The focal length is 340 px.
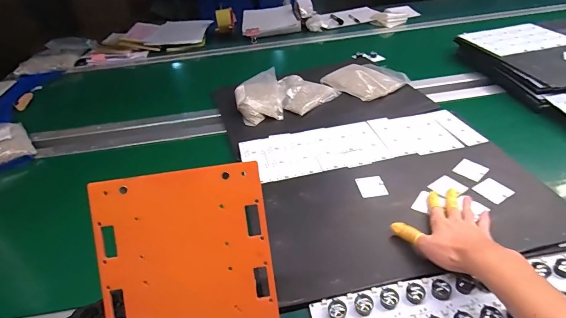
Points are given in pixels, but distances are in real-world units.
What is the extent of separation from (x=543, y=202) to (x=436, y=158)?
0.174 m

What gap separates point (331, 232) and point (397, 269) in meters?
0.107

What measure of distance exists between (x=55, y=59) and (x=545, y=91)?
1456 millimetres

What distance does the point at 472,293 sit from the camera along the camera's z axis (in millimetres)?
432

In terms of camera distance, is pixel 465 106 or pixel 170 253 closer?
pixel 170 253

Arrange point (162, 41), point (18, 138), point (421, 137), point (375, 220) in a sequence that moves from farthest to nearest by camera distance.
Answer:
point (162, 41), point (18, 138), point (421, 137), point (375, 220)

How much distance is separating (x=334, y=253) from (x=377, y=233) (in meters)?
0.075

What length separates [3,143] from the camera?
75.4cm

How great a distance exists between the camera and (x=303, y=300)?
0.437 meters

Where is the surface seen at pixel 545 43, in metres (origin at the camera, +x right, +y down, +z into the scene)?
(0.679, -0.300, 0.875)

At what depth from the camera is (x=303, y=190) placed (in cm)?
58.9

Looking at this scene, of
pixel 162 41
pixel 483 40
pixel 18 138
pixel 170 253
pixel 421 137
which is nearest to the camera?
pixel 170 253

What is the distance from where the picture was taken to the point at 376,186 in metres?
0.584

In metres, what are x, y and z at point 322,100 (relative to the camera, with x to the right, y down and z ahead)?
(0.098, -0.146, 0.837)

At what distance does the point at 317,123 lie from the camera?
0.771 meters

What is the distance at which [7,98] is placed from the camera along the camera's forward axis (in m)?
1.035

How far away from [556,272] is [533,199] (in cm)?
12.4

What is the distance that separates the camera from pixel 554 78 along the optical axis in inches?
29.27

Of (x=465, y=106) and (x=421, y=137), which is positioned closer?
(x=421, y=137)

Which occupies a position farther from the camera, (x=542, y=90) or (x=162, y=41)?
(x=162, y=41)

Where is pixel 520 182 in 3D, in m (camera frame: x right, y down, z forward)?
(0.394, 0.039, 0.562)

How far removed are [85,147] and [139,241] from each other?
560 mm

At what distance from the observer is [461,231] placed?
428 millimetres
